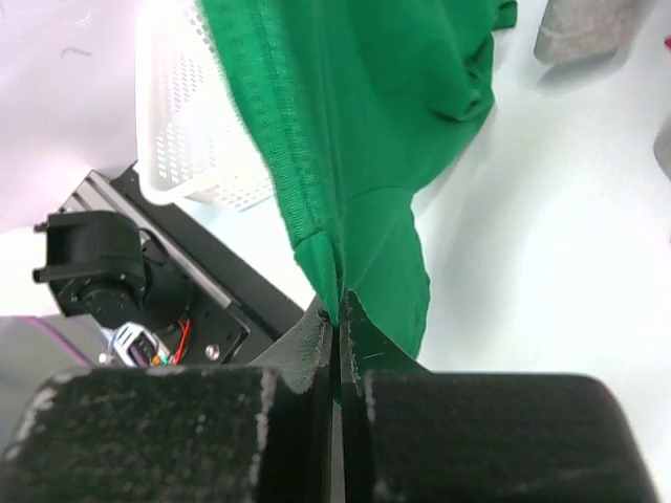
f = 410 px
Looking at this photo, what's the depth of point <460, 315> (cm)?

about 33.6 centimetres

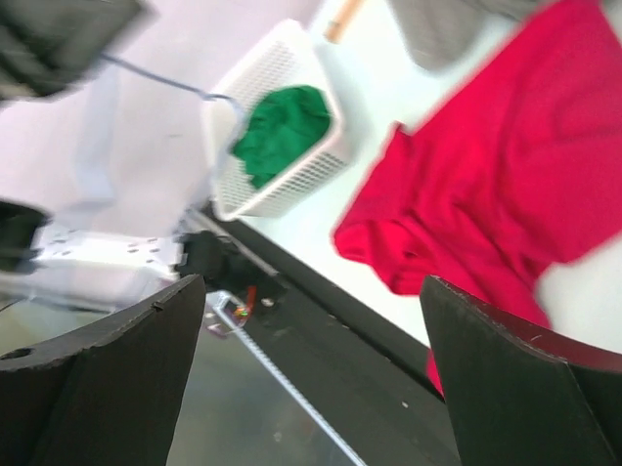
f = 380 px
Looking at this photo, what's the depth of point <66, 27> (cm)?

about 26.0 centimetres

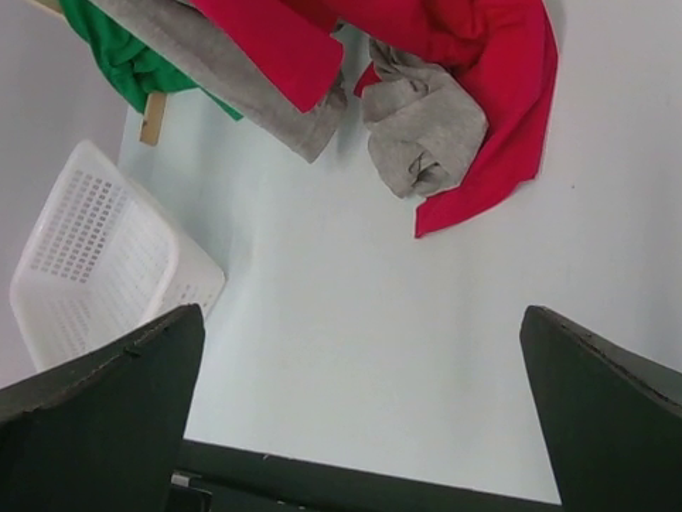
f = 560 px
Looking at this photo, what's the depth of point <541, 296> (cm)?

about 42.3 centimetres

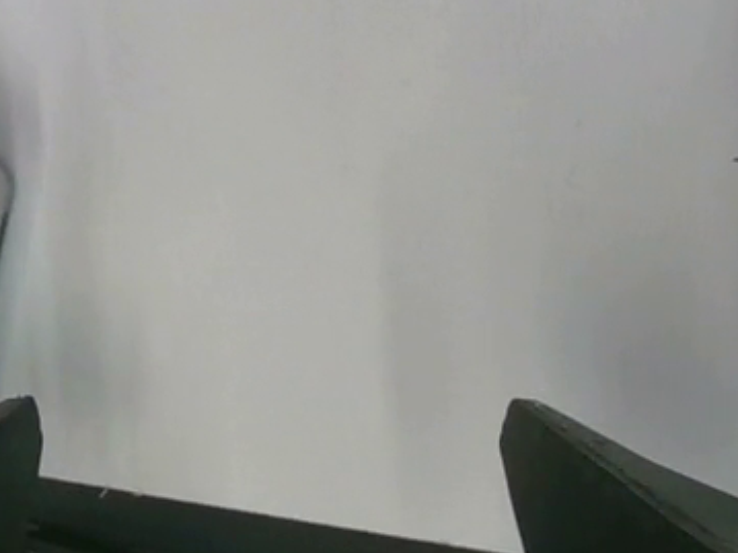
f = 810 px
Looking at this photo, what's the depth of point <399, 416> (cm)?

about 28.8 centimetres

